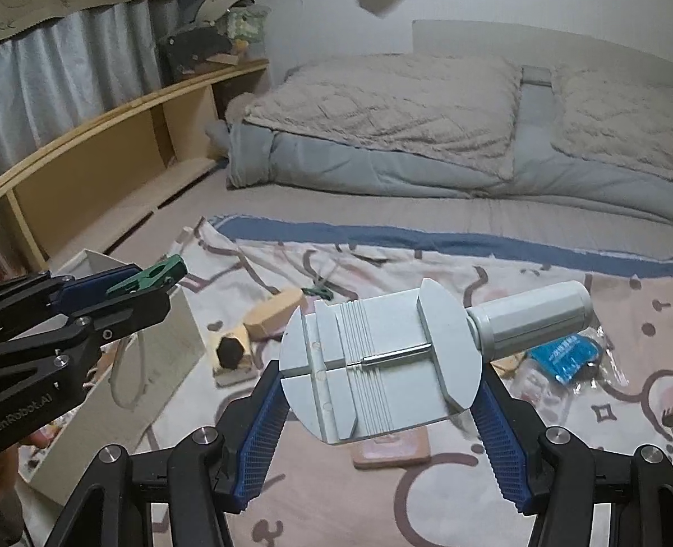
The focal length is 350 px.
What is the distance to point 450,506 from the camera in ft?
0.797

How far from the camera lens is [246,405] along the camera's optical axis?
0.300 feet

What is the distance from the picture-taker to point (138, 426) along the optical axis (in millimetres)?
335

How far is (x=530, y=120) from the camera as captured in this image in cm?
74.1

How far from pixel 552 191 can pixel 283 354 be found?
0.763m

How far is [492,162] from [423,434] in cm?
60.7

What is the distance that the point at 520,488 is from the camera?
0.196 ft

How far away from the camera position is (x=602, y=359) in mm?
304

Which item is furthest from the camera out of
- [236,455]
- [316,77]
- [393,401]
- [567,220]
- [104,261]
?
[316,77]

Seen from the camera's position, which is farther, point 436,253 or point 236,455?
point 436,253

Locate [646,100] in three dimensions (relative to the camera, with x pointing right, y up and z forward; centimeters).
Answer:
(77.6, 46.4, 53.5)

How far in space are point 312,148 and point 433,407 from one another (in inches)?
30.82

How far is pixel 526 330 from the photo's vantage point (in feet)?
0.318

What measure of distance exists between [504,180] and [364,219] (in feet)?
1.049

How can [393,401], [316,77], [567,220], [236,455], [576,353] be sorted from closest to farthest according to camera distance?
1. [236,455]
2. [393,401]
3. [576,353]
4. [567,220]
5. [316,77]

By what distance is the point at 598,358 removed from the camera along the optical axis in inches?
11.81

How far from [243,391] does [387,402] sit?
33.5 centimetres

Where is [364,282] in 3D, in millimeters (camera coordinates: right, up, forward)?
(41, -13, 499)

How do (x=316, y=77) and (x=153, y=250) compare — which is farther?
(x=316, y=77)

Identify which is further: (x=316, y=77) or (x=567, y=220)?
(x=316, y=77)

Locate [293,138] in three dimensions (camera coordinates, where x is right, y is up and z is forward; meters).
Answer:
(-0.113, 0.330, 0.804)

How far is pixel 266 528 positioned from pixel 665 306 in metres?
0.585

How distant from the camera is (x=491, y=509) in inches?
9.06
